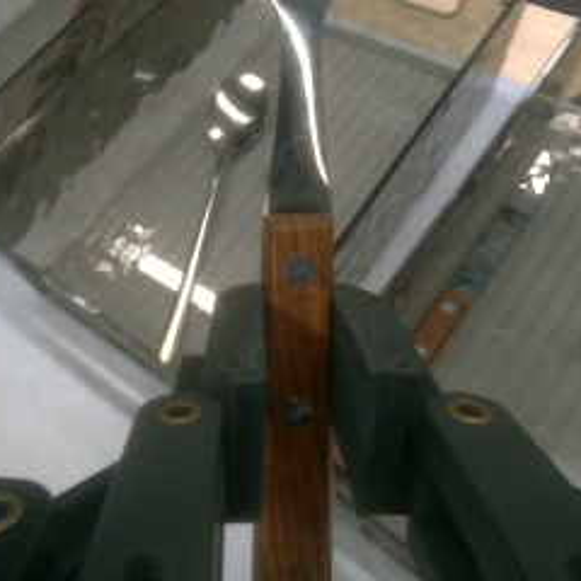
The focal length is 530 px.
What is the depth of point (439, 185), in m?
0.284
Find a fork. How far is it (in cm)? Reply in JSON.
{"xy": [294, 315], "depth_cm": 8.6}
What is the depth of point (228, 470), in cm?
7.1
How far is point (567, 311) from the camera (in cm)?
24.7
